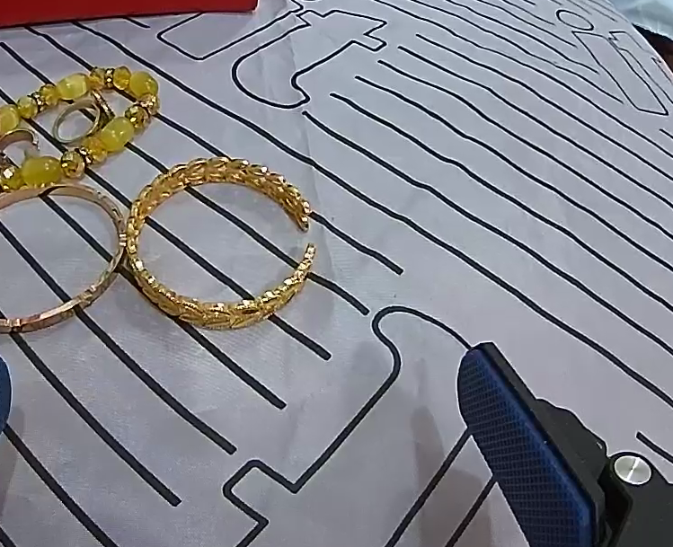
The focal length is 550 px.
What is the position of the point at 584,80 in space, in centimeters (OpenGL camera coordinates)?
(13.0, 9.2, -25.2)

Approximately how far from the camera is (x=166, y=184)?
0.17 metres

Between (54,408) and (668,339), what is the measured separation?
0.19m

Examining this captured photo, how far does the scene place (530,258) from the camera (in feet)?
0.58

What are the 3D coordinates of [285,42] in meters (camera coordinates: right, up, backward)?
(-0.021, 0.102, -0.233)

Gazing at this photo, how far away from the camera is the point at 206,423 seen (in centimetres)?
12.9

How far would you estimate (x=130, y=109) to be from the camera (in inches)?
7.28

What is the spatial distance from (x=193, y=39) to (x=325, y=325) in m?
0.15

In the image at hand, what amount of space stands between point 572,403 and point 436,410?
4.3cm

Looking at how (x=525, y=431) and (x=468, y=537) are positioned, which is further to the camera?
(x=468, y=537)

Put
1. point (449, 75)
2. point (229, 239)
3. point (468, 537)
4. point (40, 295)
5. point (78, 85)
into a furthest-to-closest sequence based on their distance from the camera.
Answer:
1. point (449, 75)
2. point (78, 85)
3. point (229, 239)
4. point (40, 295)
5. point (468, 537)

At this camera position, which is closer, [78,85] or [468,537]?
[468,537]

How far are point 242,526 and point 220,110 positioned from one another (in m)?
0.15

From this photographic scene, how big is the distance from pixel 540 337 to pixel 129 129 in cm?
15.2

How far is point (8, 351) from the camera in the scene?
129 millimetres

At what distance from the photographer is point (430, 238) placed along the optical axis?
0.578 feet

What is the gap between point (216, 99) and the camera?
7.97 inches

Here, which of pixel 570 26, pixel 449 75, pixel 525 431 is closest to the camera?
pixel 525 431

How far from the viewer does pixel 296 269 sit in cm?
15.7

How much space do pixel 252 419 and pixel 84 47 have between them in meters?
0.18

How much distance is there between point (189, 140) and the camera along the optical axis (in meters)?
0.19

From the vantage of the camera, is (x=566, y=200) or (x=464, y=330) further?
(x=566, y=200)

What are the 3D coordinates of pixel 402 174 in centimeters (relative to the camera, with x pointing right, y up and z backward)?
(2.3, 3.4, -19.2)
